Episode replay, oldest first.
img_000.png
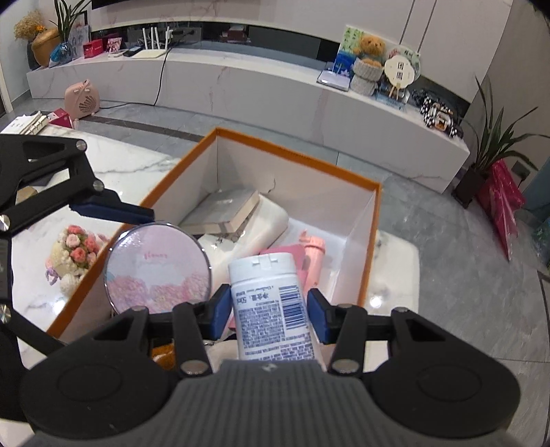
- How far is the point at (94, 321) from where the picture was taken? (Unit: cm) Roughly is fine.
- The distance from the camera to the point at (94, 321) is 18 cm.
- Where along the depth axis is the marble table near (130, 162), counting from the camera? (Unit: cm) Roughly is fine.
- The marble table near (130, 162) lies at roughly 41 cm from the camera.
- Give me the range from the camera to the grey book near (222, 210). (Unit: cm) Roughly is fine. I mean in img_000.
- The estimated depth of the grey book near (222, 210) from the camera is 30 cm.
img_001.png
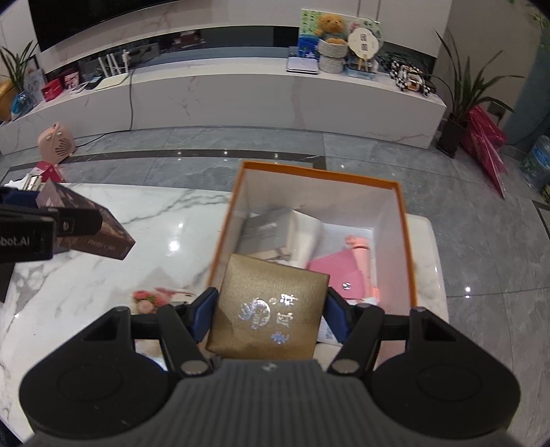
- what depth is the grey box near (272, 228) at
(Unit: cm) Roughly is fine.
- The distance between the lens and the grey box near (272, 228) is 35 cm.
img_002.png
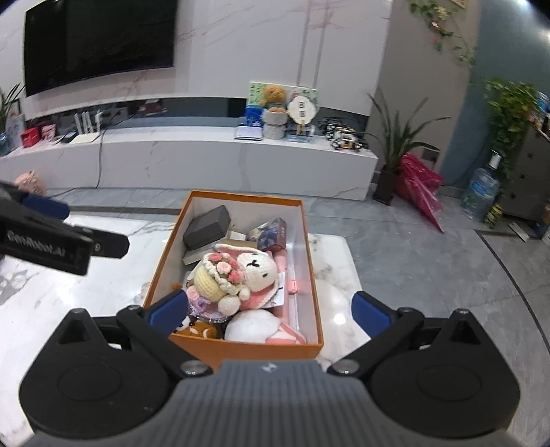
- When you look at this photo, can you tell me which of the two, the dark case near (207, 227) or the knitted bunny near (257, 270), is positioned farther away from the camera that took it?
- Of the dark case near (207, 227) and the knitted bunny near (257, 270), the one sitting further away is the dark case.
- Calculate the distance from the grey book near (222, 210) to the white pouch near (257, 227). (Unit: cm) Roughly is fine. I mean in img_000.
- The vector from the grey book near (222, 210) to the white pouch near (257, 227) has a length of 5 cm.
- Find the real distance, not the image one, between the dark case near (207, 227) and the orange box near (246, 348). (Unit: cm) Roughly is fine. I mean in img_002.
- Measured in 3D, the distance from the dark case near (207, 227) to the orange box near (246, 348) is 24 cm.
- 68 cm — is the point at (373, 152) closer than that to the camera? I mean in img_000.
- no
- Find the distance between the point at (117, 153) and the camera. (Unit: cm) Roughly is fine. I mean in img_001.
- From where the picture was taken, the point at (117, 153) is about 116 cm away.
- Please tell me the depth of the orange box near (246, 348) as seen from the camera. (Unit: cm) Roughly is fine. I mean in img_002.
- Relative to the camera, the orange box near (246, 348) sits at a depth of 26 cm.
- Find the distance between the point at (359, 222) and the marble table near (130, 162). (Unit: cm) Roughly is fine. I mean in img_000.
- From the point at (359, 222) to the marble table near (130, 162) it is 40 cm.
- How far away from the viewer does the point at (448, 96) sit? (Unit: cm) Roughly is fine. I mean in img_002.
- From the lens, the point at (448, 96) is about 132 cm away.
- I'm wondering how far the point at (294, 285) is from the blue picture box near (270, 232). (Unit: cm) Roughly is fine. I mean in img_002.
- A straight line from the blue picture box near (270, 232) to the point at (294, 285) would be 10 cm long.
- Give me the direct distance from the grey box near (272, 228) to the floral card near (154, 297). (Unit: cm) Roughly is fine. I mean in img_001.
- As the crow flies, the grey box near (272, 228) to the floral card near (154, 297) is 18 cm.
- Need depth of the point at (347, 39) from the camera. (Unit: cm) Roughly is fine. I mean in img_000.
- From where the picture was taken, the point at (347, 39) is about 95 cm away.
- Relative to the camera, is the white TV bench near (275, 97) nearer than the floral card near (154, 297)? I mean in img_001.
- no
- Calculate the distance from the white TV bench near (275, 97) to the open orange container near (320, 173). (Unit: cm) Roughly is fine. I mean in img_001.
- distance from the white TV bench near (275, 97) to the open orange container near (320, 173) is roughly 95 cm
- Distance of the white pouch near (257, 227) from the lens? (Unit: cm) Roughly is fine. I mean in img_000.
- The range from the camera to the white pouch near (257, 227) is 32 cm.
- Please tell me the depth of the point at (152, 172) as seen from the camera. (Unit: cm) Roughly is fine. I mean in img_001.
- The camera is separated from the point at (152, 172) by 107 cm.
